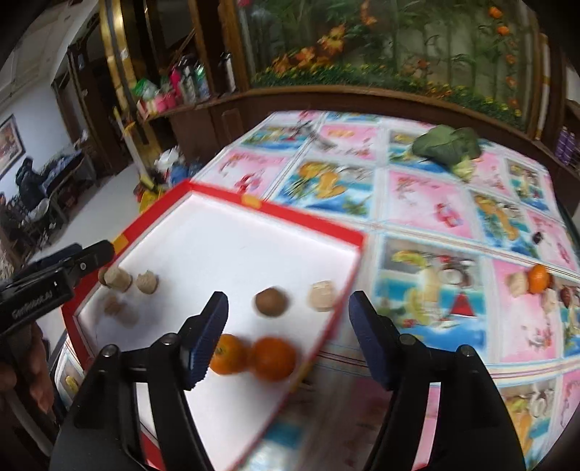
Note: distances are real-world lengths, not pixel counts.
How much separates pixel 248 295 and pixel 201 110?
1337 mm

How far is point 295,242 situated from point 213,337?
14.6 cm

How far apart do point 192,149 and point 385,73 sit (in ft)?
4.29

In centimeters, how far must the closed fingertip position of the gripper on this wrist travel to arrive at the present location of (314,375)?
6.5

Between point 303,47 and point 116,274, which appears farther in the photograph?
point 303,47

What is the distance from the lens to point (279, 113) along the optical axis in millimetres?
512

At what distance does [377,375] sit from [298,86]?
49.65 inches

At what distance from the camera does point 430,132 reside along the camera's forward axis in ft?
0.97

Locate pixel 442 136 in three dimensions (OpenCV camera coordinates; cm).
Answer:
(26.1, -17.2, 28.0)

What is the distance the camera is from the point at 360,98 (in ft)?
2.98

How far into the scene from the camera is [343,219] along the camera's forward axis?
0.796ft

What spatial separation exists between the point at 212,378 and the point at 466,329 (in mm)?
212

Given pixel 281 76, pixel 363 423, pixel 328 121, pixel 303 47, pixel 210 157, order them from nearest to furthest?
pixel 363 423 < pixel 328 121 < pixel 303 47 < pixel 281 76 < pixel 210 157

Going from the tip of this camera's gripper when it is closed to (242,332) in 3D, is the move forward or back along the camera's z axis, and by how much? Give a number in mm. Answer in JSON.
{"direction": "forward", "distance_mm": 32}

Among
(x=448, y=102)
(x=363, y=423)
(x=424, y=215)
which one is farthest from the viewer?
(x=448, y=102)

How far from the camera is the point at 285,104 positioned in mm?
1089

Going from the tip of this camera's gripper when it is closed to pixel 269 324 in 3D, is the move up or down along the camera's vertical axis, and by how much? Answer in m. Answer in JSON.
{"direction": "down", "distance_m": 0.030}

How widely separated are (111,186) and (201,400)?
3.25 meters

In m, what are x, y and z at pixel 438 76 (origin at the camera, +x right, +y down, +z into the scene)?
(0.756, -0.814, 0.694)

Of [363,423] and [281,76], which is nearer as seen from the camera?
[363,423]

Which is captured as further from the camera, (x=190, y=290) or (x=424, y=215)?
(x=424, y=215)

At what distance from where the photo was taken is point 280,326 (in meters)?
0.16

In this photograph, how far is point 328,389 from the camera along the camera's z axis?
13.0 centimetres

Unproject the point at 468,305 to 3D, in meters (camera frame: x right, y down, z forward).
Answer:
(0.166, 0.061, 0.149)

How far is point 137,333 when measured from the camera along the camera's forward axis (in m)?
0.16

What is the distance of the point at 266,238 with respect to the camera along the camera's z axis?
0.23 metres

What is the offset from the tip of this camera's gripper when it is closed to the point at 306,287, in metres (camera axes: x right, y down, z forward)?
(0.015, 0.004, 0.056)
